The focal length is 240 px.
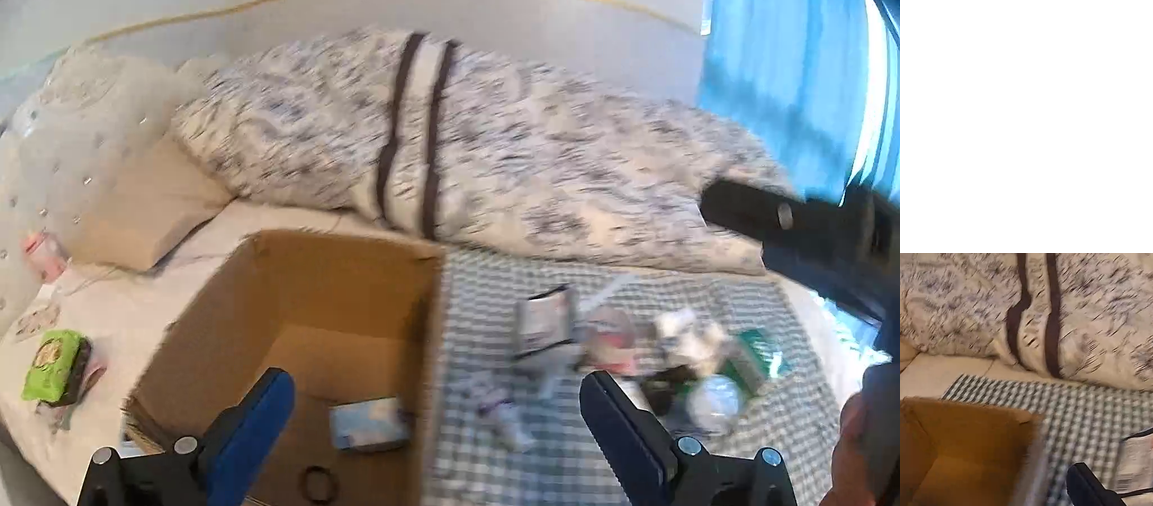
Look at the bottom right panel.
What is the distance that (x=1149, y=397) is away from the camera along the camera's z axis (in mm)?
428

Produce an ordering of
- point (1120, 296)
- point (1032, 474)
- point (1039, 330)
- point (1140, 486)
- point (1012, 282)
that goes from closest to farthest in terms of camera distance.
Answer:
point (1032, 474) < point (1140, 486) < point (1039, 330) < point (1120, 296) < point (1012, 282)

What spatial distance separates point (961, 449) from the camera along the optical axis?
1.214 ft

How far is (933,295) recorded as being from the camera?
0.642 metres

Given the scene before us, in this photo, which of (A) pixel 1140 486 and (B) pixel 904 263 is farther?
(B) pixel 904 263

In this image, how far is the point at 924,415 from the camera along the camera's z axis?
338 millimetres

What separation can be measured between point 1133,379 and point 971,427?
308 mm

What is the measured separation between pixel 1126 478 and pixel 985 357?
19.73 inches

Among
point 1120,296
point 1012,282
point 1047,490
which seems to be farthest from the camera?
point 1012,282

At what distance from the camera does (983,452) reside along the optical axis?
35.3 centimetres

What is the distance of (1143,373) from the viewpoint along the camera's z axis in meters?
0.420

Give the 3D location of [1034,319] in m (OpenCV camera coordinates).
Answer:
(0.021, -0.129, 0.517)

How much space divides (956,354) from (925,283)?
0.248m

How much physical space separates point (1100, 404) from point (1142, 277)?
38.4 cm

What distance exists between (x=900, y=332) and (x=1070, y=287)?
1.783 feet

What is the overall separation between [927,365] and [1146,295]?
2.215 feet

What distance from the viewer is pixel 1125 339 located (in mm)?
457

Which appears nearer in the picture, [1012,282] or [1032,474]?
[1032,474]

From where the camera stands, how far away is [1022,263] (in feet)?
2.184

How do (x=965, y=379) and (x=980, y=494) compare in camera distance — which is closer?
(x=980, y=494)

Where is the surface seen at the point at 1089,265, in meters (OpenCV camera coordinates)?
(0.189, -0.314, 0.612)

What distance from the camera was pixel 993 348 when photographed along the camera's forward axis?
555 mm

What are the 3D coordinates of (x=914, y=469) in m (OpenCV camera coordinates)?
(-0.183, 0.151, 0.353)
